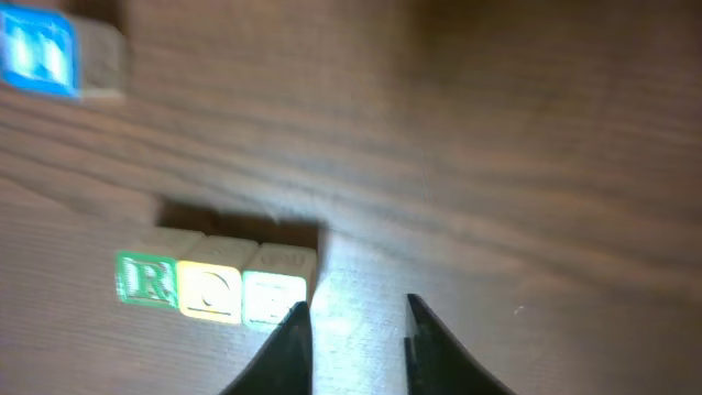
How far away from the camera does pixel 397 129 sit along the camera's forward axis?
0.555ft

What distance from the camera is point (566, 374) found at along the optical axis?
20.0 centimetres

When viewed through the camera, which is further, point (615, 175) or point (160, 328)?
point (160, 328)

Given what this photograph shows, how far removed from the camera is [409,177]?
17.5 centimetres

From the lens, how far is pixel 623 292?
0.184 m

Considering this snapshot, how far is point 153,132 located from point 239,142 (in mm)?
45

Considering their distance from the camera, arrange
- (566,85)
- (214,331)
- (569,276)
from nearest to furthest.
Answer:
(566,85)
(569,276)
(214,331)

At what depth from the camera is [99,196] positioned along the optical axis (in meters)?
0.191

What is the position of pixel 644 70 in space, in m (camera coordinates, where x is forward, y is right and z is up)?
(0.155, 0.127, 0.055)

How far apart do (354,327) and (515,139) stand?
0.130 meters

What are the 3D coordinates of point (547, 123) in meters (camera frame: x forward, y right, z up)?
(0.164, 0.090, 0.034)

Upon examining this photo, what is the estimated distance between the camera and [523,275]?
0.186m

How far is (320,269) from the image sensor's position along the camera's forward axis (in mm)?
193

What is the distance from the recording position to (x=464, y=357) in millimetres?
63

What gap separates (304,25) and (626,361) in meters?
0.242

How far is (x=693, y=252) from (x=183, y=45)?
0.266m

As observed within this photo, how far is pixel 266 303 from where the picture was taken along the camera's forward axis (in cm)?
16.6

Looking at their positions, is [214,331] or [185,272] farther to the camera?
[214,331]

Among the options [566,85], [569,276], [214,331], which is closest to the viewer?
[566,85]

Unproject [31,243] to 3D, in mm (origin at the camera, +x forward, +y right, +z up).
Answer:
(202, -184, -27)

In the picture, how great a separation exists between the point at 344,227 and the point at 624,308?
152mm

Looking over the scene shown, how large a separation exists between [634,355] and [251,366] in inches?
8.79

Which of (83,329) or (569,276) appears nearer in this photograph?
(569,276)
